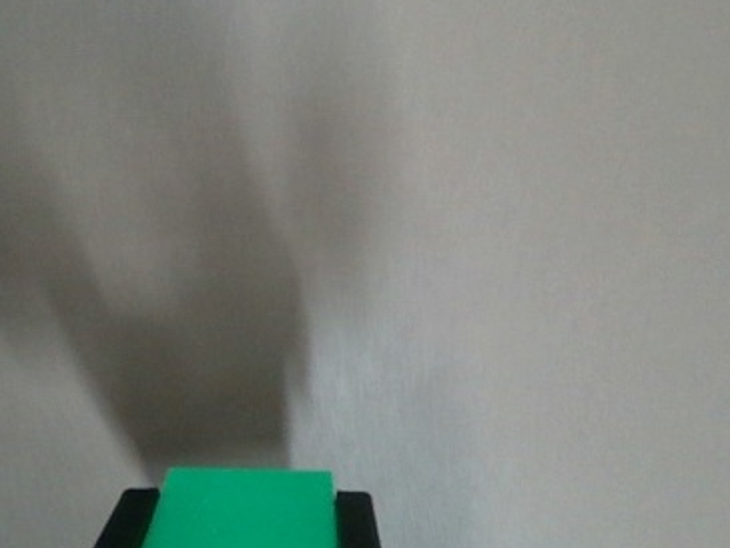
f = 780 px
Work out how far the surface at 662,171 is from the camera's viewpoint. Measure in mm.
187 millimeters.
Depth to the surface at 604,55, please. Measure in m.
0.176 meters.
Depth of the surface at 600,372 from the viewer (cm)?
20.3 centimeters.
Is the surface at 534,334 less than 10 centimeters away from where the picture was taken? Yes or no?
No.
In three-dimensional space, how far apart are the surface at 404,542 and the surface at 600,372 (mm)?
68 millimeters.
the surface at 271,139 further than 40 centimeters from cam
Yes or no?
No.
